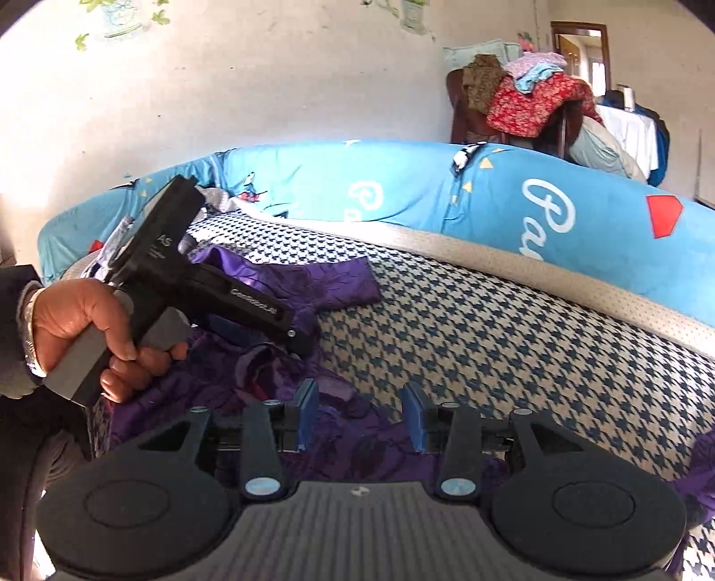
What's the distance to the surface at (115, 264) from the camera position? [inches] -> 7.1
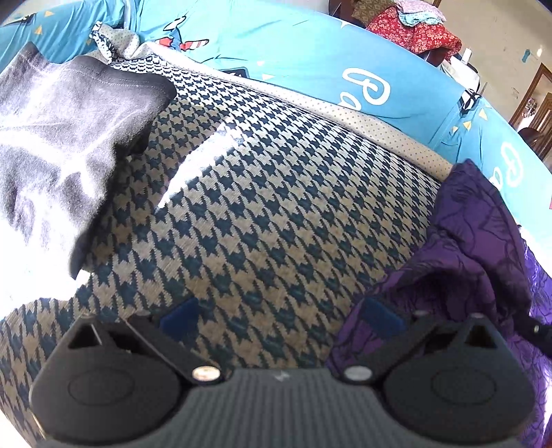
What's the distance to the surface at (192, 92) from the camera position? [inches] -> 12.5
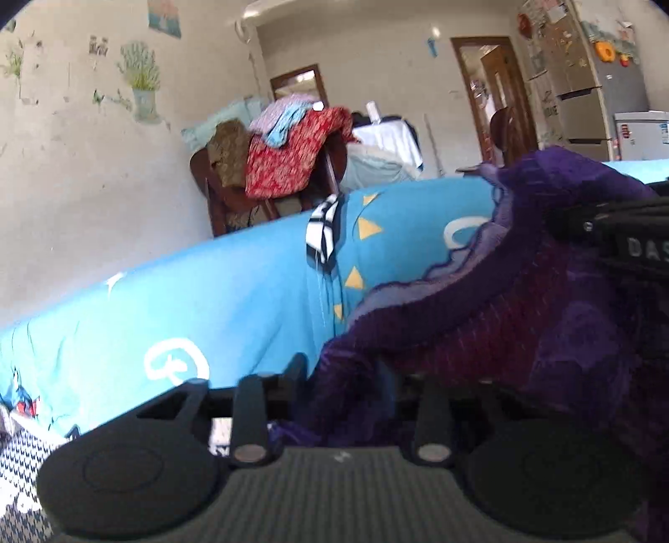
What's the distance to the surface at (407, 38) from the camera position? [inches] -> 110.5
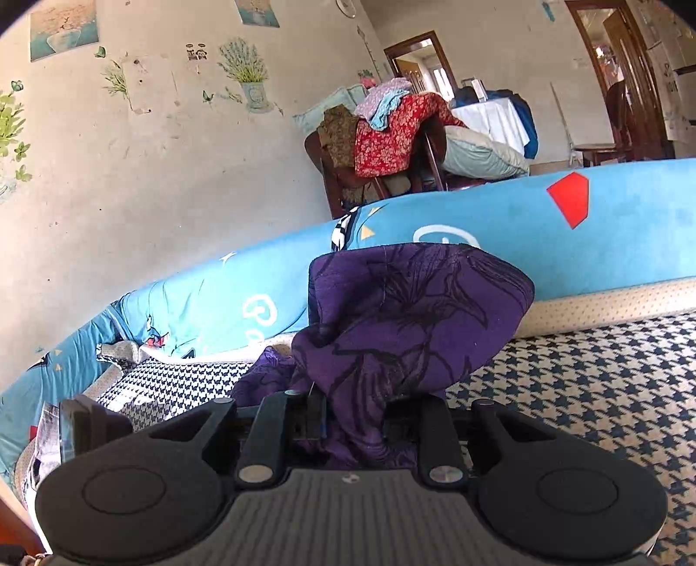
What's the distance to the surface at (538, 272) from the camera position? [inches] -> 13.1
